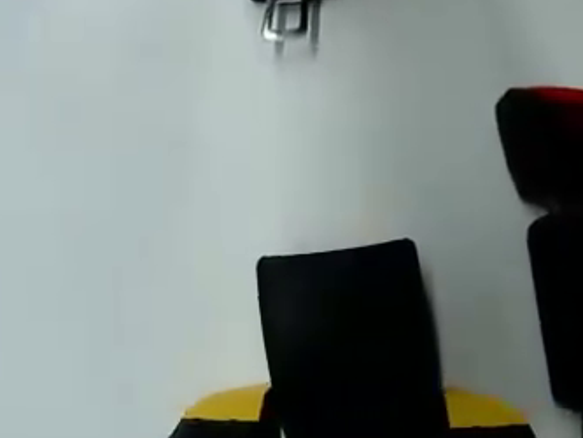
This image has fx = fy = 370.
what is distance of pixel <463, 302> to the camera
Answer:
Around 12.6 cm.
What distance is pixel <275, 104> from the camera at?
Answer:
I'd estimate 16.1 cm.
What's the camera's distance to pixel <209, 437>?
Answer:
That's 7.7 cm.
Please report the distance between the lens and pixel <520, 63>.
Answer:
It's roughly 14.8 cm from the lens.
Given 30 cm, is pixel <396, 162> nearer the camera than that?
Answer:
Yes.
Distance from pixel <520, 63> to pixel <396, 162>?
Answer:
The distance is about 8.9 cm.
